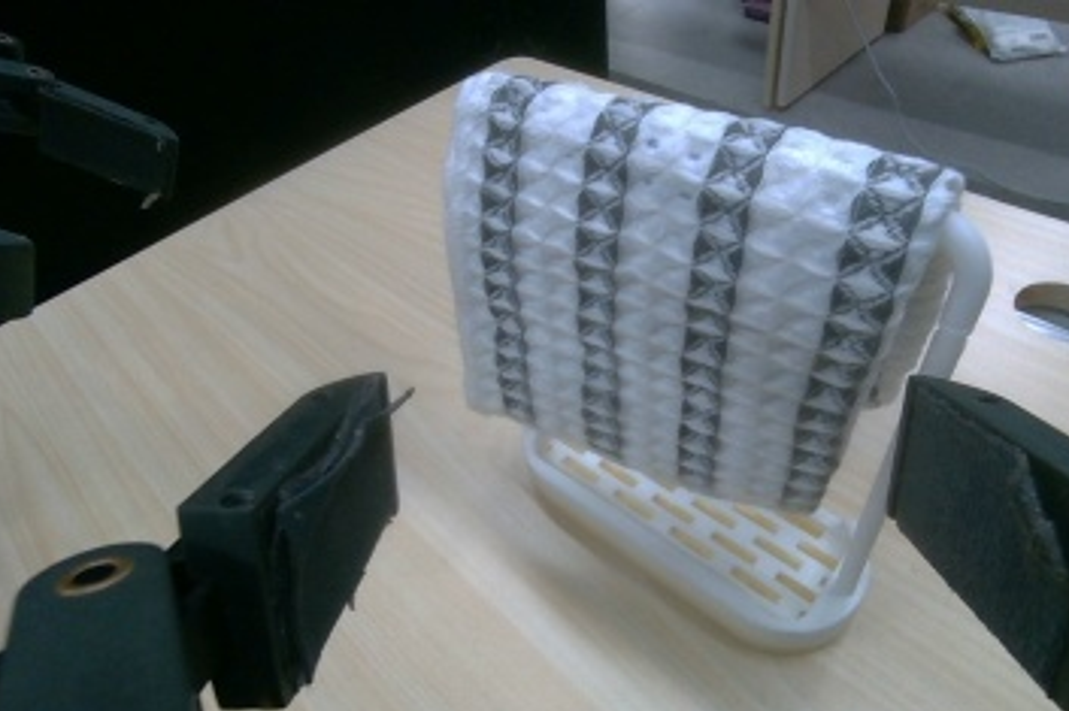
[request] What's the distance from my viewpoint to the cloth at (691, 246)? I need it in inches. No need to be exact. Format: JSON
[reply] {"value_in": 7}
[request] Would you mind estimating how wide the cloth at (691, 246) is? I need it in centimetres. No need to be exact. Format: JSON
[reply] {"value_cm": 14}
